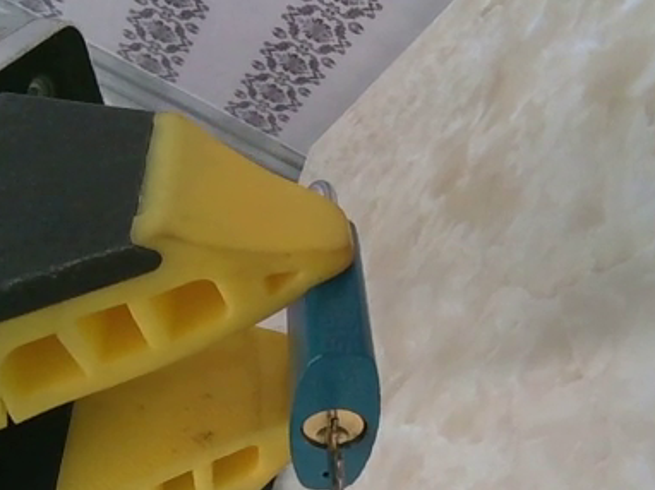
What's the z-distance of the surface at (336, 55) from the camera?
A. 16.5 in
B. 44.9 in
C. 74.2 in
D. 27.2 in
D. 27.2 in
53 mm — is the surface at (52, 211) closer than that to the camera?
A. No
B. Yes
A. No
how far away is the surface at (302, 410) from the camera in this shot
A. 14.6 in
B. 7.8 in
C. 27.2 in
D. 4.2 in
D. 4.2 in
